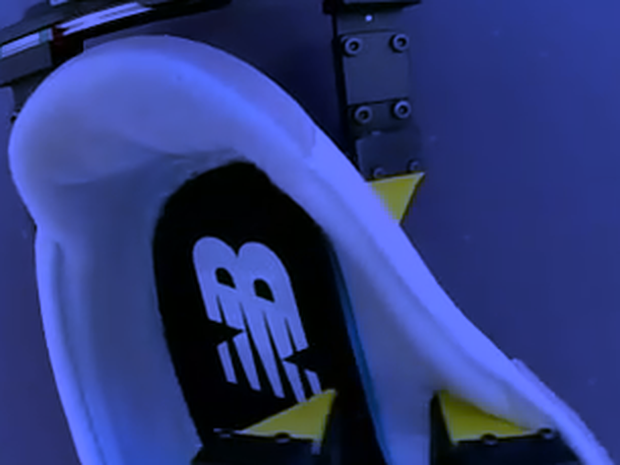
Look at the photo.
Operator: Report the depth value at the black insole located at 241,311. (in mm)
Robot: 128 mm
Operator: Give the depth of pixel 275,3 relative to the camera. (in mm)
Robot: 192 mm
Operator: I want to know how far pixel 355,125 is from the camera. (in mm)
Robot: 119 mm
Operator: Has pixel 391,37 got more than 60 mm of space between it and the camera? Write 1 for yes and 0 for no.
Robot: 1
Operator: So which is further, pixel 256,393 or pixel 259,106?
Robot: Pixel 256,393
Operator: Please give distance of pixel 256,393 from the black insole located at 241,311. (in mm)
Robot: 26 mm
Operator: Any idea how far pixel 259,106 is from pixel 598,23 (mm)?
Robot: 227 mm
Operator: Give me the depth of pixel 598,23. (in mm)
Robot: 185 mm
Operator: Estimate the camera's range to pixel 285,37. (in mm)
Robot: 187 mm
